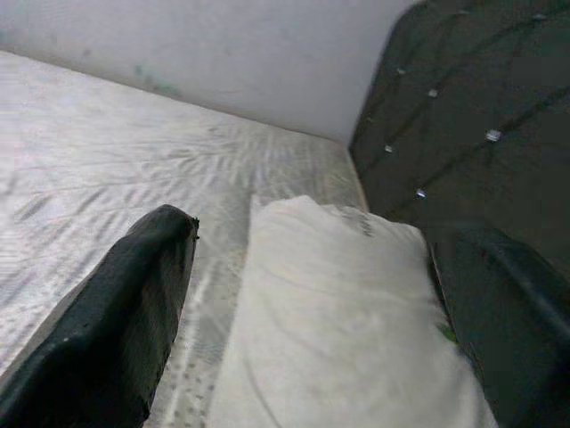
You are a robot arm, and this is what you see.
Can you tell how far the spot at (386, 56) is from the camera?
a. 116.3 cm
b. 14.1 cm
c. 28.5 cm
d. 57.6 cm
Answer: a
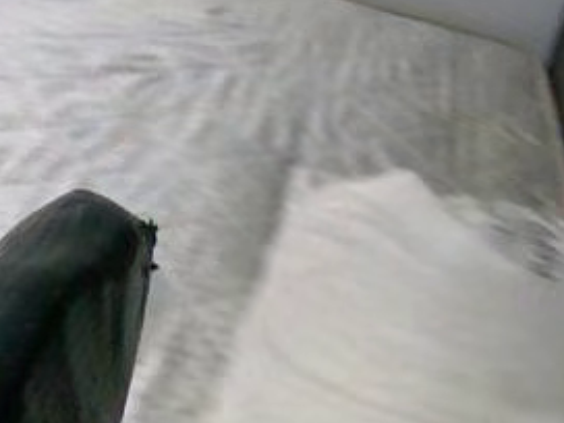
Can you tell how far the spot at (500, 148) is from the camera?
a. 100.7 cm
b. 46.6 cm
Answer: a
